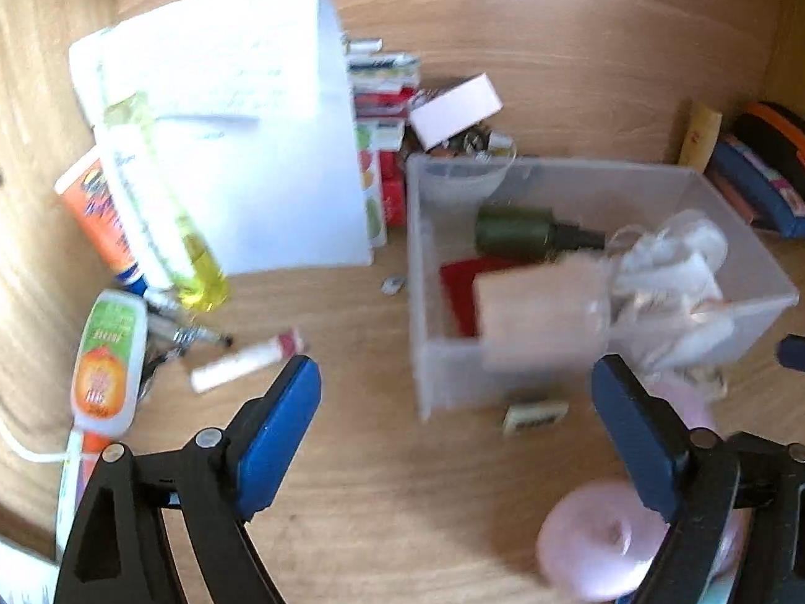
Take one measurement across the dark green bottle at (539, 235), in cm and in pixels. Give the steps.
Actual span ≈ 9.4 cm
Edge pixels: (474, 229), (607, 243)
Span in the image = √((607 − 474)² + (243 − 229)²) = 134 px
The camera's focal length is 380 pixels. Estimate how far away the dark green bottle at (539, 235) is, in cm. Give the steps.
Distance from the camera = focal length × actual span / span in the image = 380 × 9.4 / 134 = 26.7 cm
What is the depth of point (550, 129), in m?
0.39
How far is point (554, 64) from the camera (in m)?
0.34
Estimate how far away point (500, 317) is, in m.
0.19
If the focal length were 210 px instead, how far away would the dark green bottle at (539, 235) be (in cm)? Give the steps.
Distance from the camera = focal length × actual span / span in the image = 210 × 9.4 / 134 = 14.7 cm
